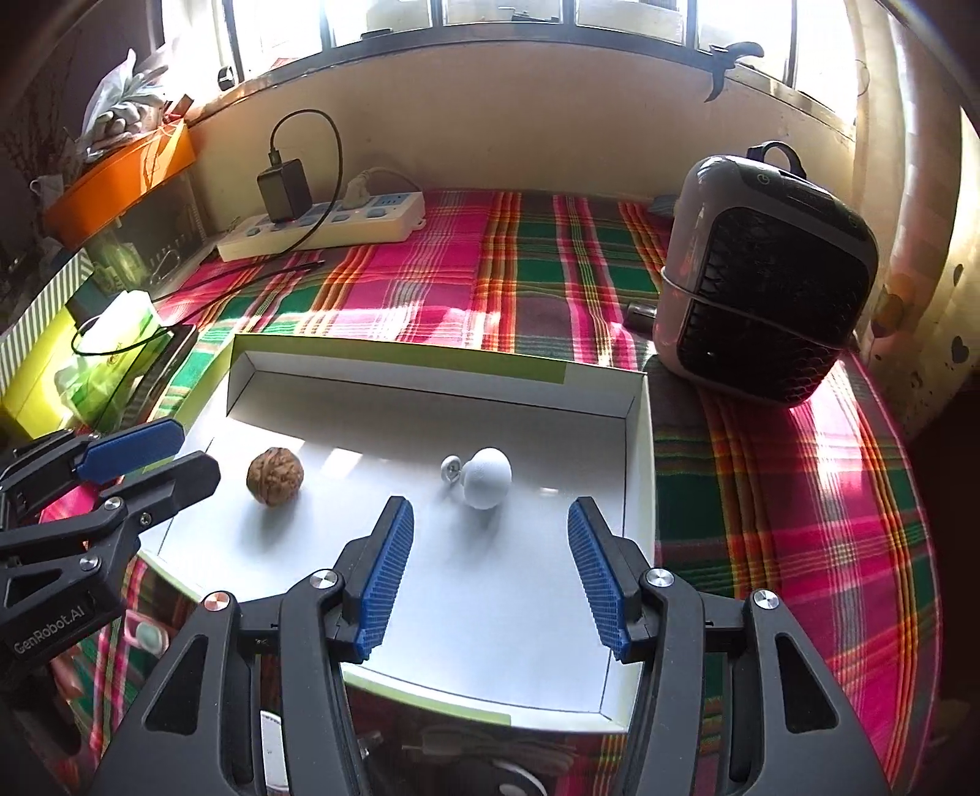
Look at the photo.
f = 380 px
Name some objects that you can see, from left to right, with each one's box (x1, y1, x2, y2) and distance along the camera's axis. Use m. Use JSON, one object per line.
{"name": "white shallow box", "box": [142, 335, 655, 732], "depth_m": 0.134}
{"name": "white power strip", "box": [217, 192, 425, 261], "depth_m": 0.309}
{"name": "brown walnut", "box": [246, 447, 304, 507], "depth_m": 0.151}
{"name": "black power adapter", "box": [257, 148, 312, 223], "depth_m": 0.304}
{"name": "white ball", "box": [461, 448, 512, 509], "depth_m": 0.147}
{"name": "black portable heater", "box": [654, 141, 878, 407], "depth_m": 0.129}

